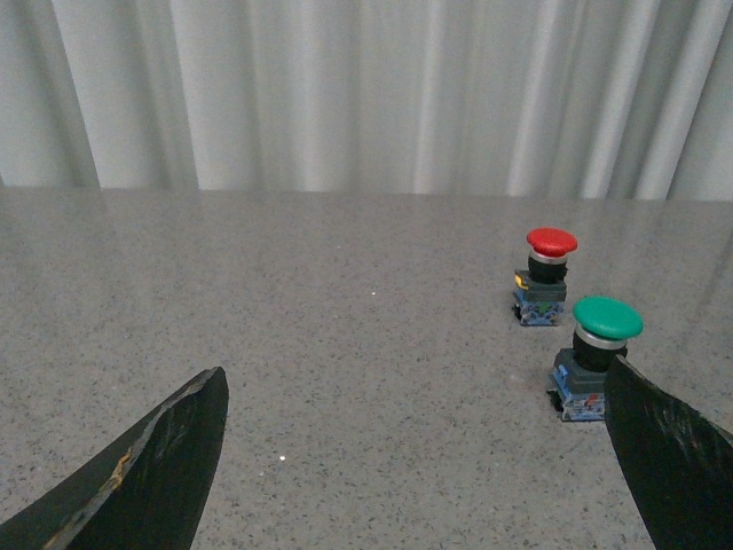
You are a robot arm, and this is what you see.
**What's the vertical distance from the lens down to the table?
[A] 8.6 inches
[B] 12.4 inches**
[A] 8.6 inches

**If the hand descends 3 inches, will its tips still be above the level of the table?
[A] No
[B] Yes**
[B] Yes

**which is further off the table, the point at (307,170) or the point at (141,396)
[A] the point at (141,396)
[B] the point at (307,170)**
[B] the point at (307,170)

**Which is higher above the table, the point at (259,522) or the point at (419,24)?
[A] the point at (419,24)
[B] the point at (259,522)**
[A] the point at (419,24)

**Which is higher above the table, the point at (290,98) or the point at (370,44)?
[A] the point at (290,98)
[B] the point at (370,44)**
[B] the point at (370,44)

